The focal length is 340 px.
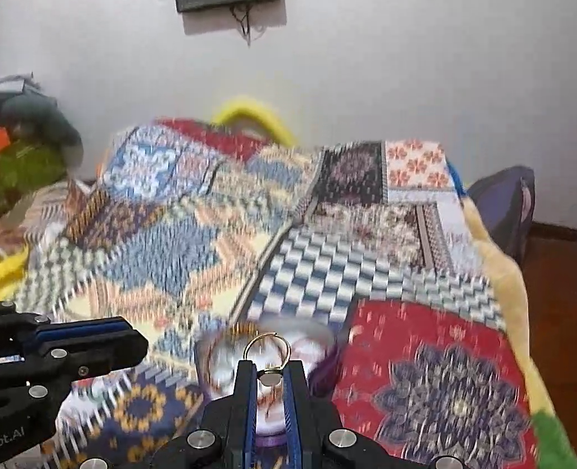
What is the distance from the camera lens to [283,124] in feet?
4.567

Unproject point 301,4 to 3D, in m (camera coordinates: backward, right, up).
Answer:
(-1.107, 0.068, 0.891)

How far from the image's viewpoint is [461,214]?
51.8cm

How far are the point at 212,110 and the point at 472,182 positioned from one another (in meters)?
1.171

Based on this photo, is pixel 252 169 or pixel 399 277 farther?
pixel 252 169

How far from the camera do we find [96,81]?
134.5 centimetres

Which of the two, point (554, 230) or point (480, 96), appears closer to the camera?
point (480, 96)

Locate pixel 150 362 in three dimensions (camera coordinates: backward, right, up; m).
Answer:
(-0.250, -0.113, -0.102)

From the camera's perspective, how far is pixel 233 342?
237mm

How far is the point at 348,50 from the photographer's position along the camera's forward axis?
1.185 meters

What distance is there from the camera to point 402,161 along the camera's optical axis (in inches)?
25.72

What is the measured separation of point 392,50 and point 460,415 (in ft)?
4.303

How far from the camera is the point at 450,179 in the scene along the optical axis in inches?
23.75

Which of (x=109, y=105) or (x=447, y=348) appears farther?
(x=109, y=105)

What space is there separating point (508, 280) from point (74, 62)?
182.9cm

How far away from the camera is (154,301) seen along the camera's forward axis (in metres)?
0.298

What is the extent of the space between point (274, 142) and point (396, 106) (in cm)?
52.3
